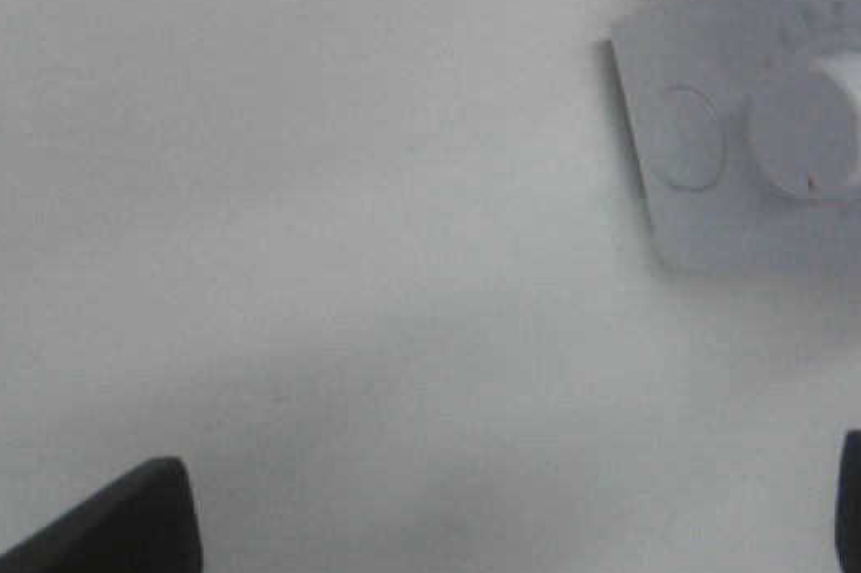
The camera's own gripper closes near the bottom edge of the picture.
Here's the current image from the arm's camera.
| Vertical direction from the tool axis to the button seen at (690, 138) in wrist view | Up. |
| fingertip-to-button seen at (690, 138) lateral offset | 6.1 cm right. |
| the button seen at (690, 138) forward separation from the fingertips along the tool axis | 18.1 cm. |
